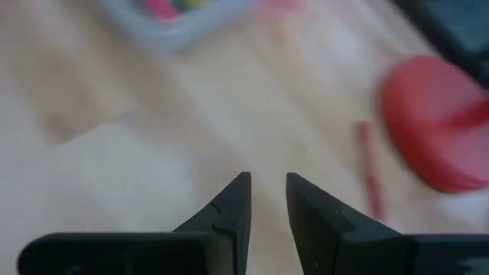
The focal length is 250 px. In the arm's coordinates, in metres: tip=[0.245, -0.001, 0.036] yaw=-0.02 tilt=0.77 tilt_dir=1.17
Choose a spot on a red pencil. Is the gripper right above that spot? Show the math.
Red pencil: pixel (369, 168)
Where the gripper would land: (231, 197)
Gap right in the image: about 0.122 m
Gap up in the image: about 0.028 m
Image right, in the arm's axes = (cos(yaw), sin(yaw)) = (cos(-0.02), sin(-0.02)) = (1.000, -0.020)
Image up, in the arm's axes = (-sin(yaw), cos(yaw)) = (0.020, 1.000)
Move = gap right * image right + gap up * image up = 0.122 * (1.000, -0.020) + 0.028 * (0.020, 1.000) = (0.123, 0.026) m
Goal = tip + move = (0.245, -0.001) + (0.123, 0.026) = (0.368, 0.025) m
Distance to move = sqrt(0.123^2 + 0.026^2) = 0.126 m
Lined up (within 0.02 m)? 0.126 >= 0.02, so no
